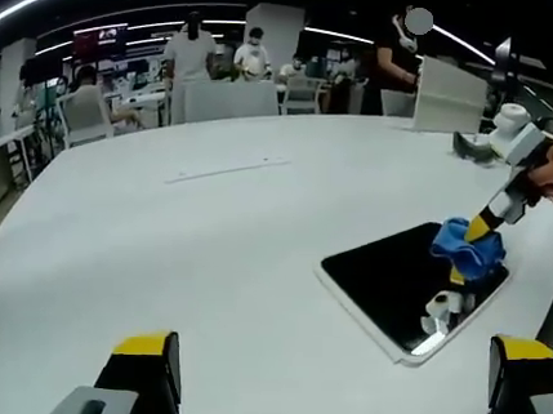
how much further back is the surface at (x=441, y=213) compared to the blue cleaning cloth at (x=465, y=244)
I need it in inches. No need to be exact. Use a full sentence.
Along the depth axis, the surface at (x=441, y=213) lies beyond the blue cleaning cloth at (x=465, y=244) by 5 inches.
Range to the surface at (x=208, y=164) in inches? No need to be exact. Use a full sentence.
The camera's distance to the surface at (x=208, y=164) comes out to 25 inches.
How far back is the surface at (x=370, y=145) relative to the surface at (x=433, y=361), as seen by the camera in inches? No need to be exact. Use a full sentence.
The distance from the camera to the surface at (x=370, y=145) minus the distance to the surface at (x=433, y=361) comes out to 26 inches.
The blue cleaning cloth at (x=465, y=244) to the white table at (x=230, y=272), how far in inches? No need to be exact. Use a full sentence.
Going straight from the blue cleaning cloth at (x=465, y=244) to the white table at (x=230, y=272) covers 12 inches.
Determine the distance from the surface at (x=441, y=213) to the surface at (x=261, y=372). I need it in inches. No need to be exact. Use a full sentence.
distance from the surface at (x=441, y=213) to the surface at (x=261, y=372) is roughly 16 inches
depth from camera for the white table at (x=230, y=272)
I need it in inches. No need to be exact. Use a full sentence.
The white table at (x=230, y=272) sits 12 inches from the camera.
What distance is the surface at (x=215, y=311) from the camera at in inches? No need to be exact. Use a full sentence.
The distance from the camera to the surface at (x=215, y=311) is 10 inches.
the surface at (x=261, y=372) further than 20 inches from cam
no
